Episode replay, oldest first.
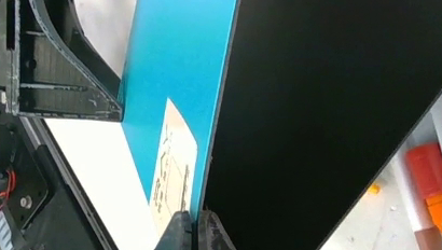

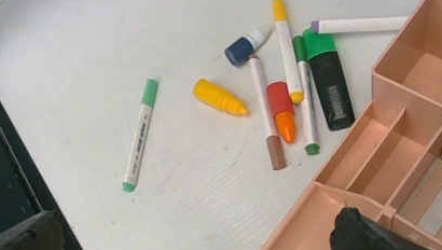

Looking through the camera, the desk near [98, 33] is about 559 millimetres away.
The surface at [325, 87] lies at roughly 429 millimetres from the camera.
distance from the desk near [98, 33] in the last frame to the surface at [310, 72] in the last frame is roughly 261 millimetres
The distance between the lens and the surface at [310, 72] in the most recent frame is 453 millimetres.
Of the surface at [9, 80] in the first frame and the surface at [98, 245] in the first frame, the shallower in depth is the surface at [9, 80] in the first frame.
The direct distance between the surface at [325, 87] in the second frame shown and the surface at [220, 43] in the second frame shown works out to 130 millimetres.
